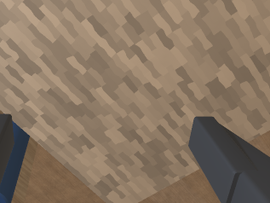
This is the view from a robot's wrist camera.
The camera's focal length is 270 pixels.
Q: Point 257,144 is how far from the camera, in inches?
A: 74.1 in.
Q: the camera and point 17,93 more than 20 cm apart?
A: Yes.
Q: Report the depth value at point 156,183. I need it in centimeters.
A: 54.6 cm.
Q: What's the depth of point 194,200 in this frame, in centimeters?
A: 207.5 cm.
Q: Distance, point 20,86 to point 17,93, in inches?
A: 0.6 in.
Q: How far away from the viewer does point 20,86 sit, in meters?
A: 0.395 m.
